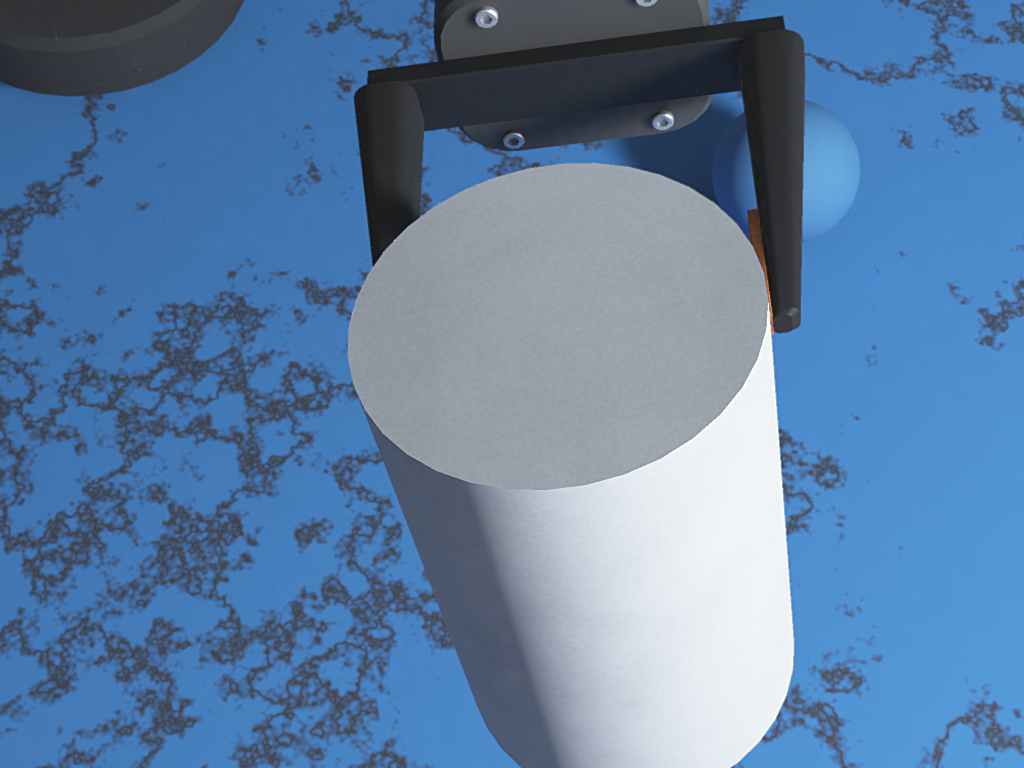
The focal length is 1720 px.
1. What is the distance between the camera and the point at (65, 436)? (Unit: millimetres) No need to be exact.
637 mm
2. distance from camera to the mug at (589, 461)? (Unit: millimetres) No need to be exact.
246 mm
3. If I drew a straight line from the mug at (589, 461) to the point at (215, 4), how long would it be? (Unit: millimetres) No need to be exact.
519 mm
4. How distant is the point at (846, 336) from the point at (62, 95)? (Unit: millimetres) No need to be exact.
336 mm
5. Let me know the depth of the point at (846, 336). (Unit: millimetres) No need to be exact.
662 mm
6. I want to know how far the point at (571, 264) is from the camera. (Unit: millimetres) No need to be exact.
270 mm
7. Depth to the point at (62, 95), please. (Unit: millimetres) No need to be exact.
717 mm
